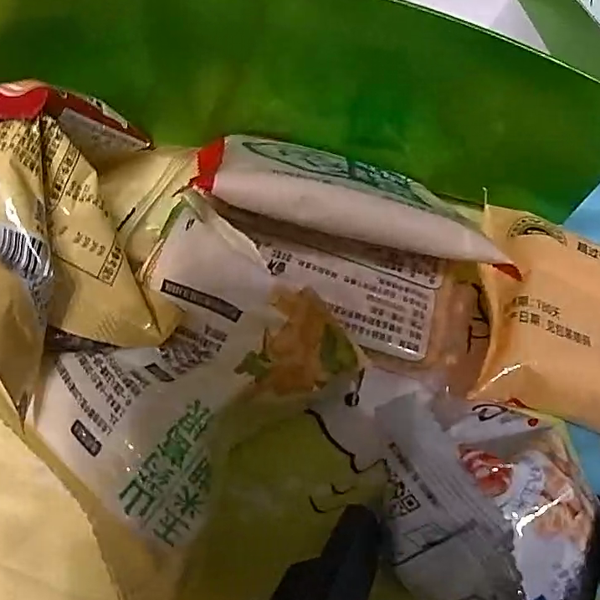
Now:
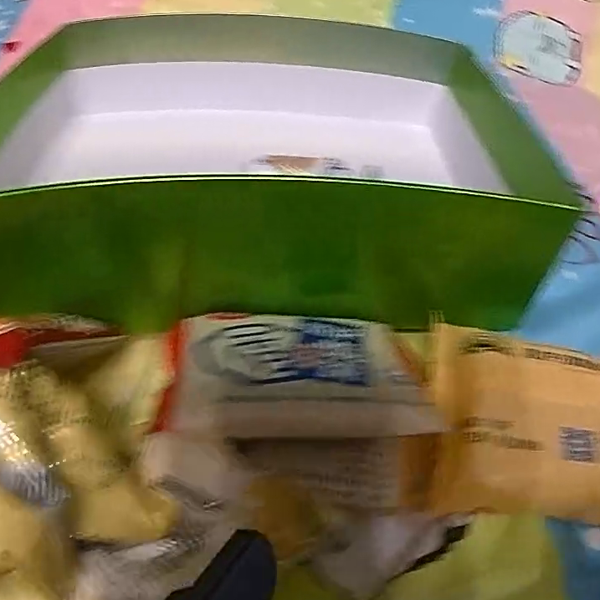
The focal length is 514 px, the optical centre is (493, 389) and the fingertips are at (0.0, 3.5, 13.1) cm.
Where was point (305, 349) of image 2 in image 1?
[356, 170]
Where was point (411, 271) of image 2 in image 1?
[468, 143]
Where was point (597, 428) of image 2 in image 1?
out of view
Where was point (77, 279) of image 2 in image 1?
[110, 79]
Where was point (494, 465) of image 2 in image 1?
[543, 350]
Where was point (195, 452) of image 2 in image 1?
[217, 250]
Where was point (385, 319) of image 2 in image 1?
[434, 186]
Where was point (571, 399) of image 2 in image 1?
out of view
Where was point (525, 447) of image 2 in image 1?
[574, 338]
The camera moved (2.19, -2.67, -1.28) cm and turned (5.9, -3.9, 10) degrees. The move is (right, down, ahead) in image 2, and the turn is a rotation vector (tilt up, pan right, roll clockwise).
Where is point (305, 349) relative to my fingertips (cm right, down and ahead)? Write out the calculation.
In image 1: (356, 170)
Lens distortion: too large to triangulate
Depth by eye ≈ 15.6 cm
Right of the camera ≈ -6.0 cm
Down from the camera ≈ -1.3 cm
Offset = (right, down, depth) - fingertips = (-6.0, -1.3, 15.6) - (0.0, 3.5, 13.1) = (-6.0, -4.8, 2.5) cm
Would closing now pinch that exact spot? no
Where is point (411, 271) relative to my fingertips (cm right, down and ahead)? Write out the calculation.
In image 1: (468, 143)
Lens distortion: too large to triangulate
Depth by eye ≈ 18.3 cm
Right of the camera = (x - centre x) × depth / focal length = (411 - 493) × 18.3 / 514 = -2.9 cm
Down from the camera = (y - centre y) × depth / focal length = (271 - 389) × 18.3 / 514 = -4.2 cm
Offset = (right, down, depth) - fingertips = (-2.9, -4.2, 18.3) - (0.0, 3.5, 13.1) = (-2.9, -7.7, 5.2) cm
Would closing now pinch that exact spot? no
